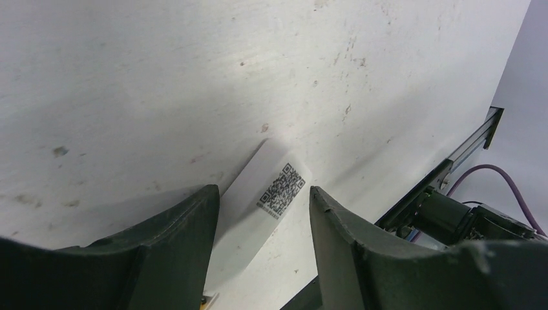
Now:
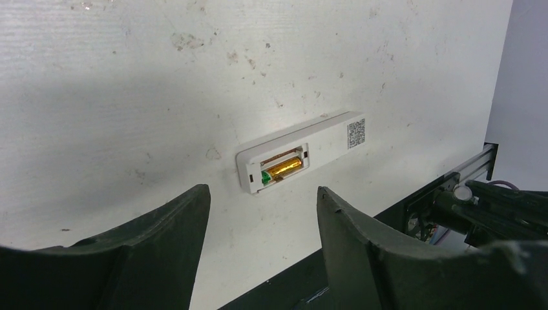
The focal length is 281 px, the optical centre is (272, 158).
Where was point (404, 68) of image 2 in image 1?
[385, 69]
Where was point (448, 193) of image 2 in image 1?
[433, 195]
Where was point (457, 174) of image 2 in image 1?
[450, 161]
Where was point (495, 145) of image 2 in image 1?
[500, 109]
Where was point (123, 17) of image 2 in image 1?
out of view
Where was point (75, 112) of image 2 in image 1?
out of view
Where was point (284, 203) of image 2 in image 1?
out of view
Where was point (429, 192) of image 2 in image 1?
[413, 199]
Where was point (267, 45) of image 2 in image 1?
[59, 151]
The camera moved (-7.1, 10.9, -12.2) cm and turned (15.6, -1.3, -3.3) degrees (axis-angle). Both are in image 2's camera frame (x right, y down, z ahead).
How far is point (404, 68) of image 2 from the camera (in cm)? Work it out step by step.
Same point in image 1: (385, 69)
Lens distortion: small
With the camera's turn undone = (385, 69) rotated by (-15.6, 1.3, 3.3) degrees = (390, 154)
Shift in y = 154 - 68 = 86 px
Pixels from centre = 154 - 158 = -4 px
Depth = (focal length · move down - pixels from centre · move ahead) / shift = (281 · 10.9 - (-4) · (-12.2)) / 86 = (3062.9 - 48.8) / 86 = 3014.1 / 86 = 35.0 cm
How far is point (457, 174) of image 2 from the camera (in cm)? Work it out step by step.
Same point in image 1: (450, 161)
Lens distortion: small
With the camera's turn undone = (450, 161) rotated by (-15.6, 1.3, 3.3) degrees = (465, 252)
Shift in y = 252 - 174 = 78 px
Pixels from centre = 252 - 158 = 94 px
Depth = (focal length · move down - pixels from centre · move ahead) / shift = (281 · 10.9 - 94 · (-12.2)) / 78 = (3062.9 - (-1146.8)) / 78 = 4209.7 / 78 = 54.0 cm
